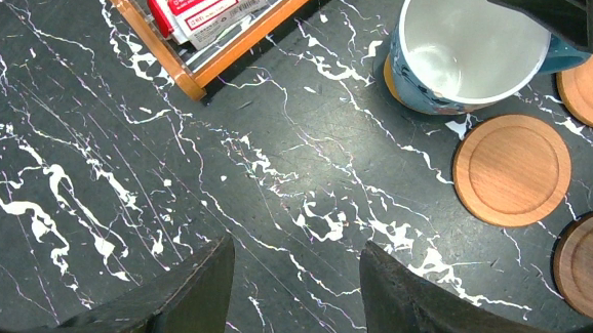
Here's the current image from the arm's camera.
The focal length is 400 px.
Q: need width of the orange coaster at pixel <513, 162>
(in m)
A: 0.09
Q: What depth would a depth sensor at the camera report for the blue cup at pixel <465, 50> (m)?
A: 0.30
